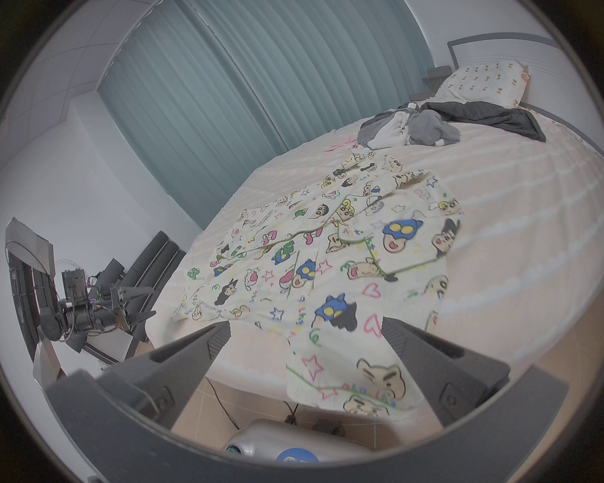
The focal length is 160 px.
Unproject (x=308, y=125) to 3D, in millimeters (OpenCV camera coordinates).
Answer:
(67, -1072, 1311)

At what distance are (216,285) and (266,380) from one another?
0.240m

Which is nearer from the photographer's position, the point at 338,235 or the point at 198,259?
the point at 338,235

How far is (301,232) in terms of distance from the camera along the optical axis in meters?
0.326

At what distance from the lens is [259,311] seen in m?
0.231

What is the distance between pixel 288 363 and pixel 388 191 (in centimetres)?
31.6

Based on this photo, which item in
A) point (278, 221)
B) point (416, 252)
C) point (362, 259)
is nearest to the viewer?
point (416, 252)

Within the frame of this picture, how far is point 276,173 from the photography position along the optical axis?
83.9 cm

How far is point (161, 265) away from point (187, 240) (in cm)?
55.7

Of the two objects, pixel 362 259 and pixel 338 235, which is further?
pixel 338 235

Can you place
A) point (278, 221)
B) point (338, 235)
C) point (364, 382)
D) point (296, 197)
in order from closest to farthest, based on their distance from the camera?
point (364, 382), point (338, 235), point (278, 221), point (296, 197)

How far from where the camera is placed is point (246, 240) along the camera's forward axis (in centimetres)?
43.0

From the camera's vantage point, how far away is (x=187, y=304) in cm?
34.8

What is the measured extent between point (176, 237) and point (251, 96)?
1865 mm

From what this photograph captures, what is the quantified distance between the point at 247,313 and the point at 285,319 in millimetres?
79

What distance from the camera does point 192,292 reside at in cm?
37.4

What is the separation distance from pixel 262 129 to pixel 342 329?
1729mm

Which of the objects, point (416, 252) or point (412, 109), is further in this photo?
point (412, 109)

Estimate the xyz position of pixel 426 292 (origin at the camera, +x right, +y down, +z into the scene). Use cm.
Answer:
(12.5, 5.1, 13.5)

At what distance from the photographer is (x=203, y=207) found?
199.7 centimetres

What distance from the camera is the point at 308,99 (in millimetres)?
1146

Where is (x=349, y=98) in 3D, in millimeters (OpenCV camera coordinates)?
(426, -1268, 1117)

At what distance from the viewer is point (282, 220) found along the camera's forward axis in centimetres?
40.2
